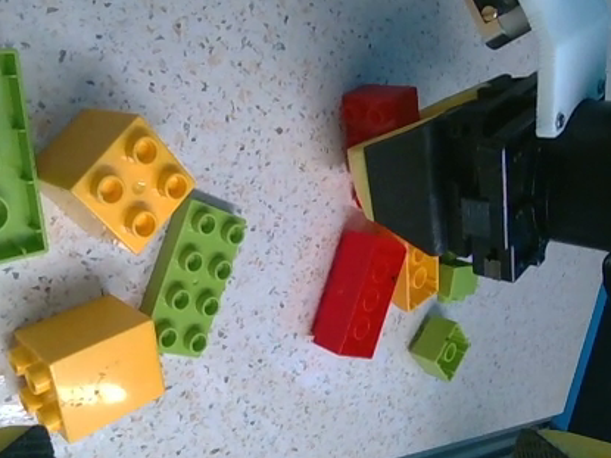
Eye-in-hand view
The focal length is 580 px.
Operator: Does the width of the orange cube at pixel (86, 365) exceed 0.12m?
Robot: No.
Operator: For the green brick at pixel (193, 279) and the long red brick at pixel (362, 292), which is farther from the camera?
Robot: The long red brick is further away.
Operator: Estimate the distance between the camera and the orange cube at pixel (86, 365). In metres, please.
Robot: I'd say 0.187m.
